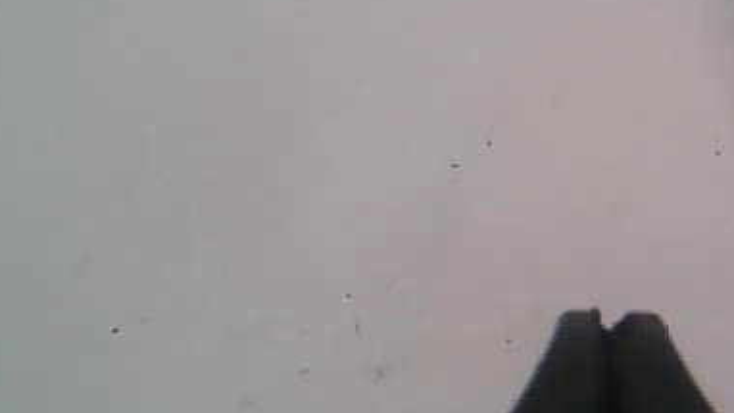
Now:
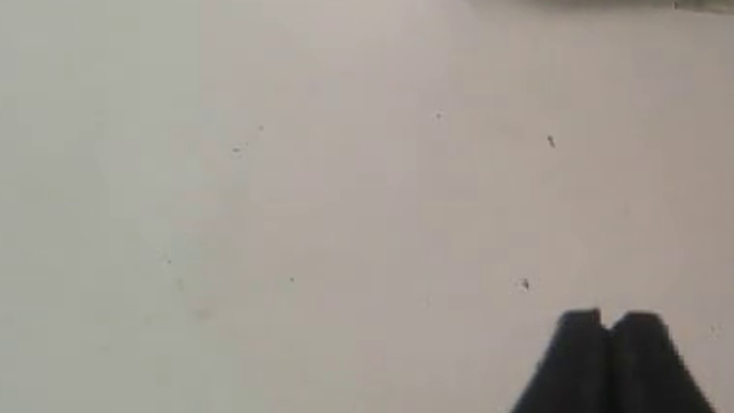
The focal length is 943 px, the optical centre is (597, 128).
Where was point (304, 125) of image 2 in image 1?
[539, 144]
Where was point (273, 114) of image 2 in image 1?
[501, 127]
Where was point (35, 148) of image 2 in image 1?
[208, 137]
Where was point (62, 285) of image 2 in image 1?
[203, 306]
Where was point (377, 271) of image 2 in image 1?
hidden
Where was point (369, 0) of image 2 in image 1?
[630, 13]
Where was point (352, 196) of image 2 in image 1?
[596, 238]
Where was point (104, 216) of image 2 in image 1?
[274, 225]
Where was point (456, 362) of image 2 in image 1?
out of view
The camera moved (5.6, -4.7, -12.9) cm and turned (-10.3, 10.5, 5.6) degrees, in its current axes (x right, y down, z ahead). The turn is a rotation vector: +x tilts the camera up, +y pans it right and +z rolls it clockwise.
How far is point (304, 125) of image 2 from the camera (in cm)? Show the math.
Match in image 1: (539, 144)
Lens distortion: small
With the camera's turn undone = (539, 144) rotated by (10.3, -10.5, -5.6) degrees = (353, -15)
Disparity in y = -15 - 125 = -140 px
Pixels from centre = -15 - 128 = -143 px
Depth = (focal length × move down - pixels from centre × move ahead) / disparity = (943 × (-4.7) - (-143) × (-12.9)) / (-140) = (-4432.1 - 1844.7) / (-140) = -6276.8 / (-140) = 44.8 cm
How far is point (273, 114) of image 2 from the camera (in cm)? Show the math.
Match in image 1: (501, 127)
Lens distortion: small
With the camera's turn undone = (501, 127) rotated by (10.3, -10.5, -5.6) degrees = (310, -29)
Disparity in y = -29 - 114 = -143 px
Pixels from centre = -29 - 128 = -157 px
Depth = (focal length × move down - pixels from centre × move ahead) / disparity = (943 × (-4.7) - (-157) × (-12.9)) / (-143) = (-4432.1 - 2025.3) / (-143) = -6457.4 / (-143) = 45.2 cm
